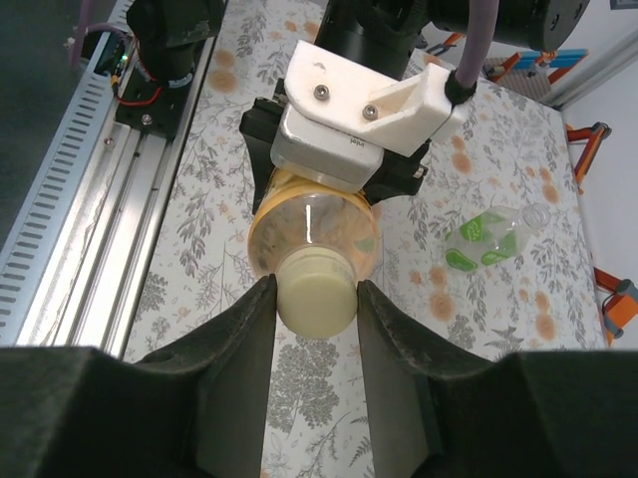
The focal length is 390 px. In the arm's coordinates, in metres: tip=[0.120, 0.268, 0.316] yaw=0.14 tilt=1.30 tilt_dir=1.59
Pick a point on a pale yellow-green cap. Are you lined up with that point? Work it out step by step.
Pale yellow-green cap: at (317, 291)
Where the gripper would land, going straight down: (316, 287)
Offset right in the picture ~ -0.004 m
Offset up in the picture ~ -0.005 m
Picture right, in the arm's axes = (cos(yaw), sin(yaw)) = (cos(0.14), sin(0.14)) = (0.990, 0.140)
Picture up, in the arm's axes = (-sin(yaw), cos(yaw)) = (-0.140, 0.990)
Move = offset right * picture right + offset up * picture up = -0.004 * (0.990, 0.140) + (-0.005) * (-0.140, 0.990) = (-0.003, -0.006) m
Goal = tip + move = (0.120, 0.268) + (-0.003, -0.006) = (0.117, 0.262) m
Distance to move = sqrt((-0.003)**2 + (-0.006)**2) = 0.007 m
Lined up (within 0.02 m)? 0.007 < 0.02, so yes
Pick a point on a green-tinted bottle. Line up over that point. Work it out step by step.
Green-tinted bottle: at (490, 235)
Where the gripper would land, going straight down: (316, 287)
Offset right in the picture ~ 0.309 m
Offset up in the picture ~ 0.153 m
Picture right, in the arm's axes = (cos(yaw), sin(yaw)) = (cos(0.14), sin(0.14)) = (0.990, 0.140)
Picture up, in the arm's axes = (-sin(yaw), cos(yaw)) = (-0.140, 0.990)
Move = offset right * picture right + offset up * picture up = 0.309 * (0.990, 0.140) + 0.153 * (-0.140, 0.990) = (0.284, 0.195) m
Goal = tip + move = (0.120, 0.268) + (0.284, 0.195) = (0.404, 0.463) m
Distance to move = sqrt(0.284**2 + 0.195**2) = 0.345 m
Already lined up (within 0.02 m)? 0.345 >= 0.02, so no
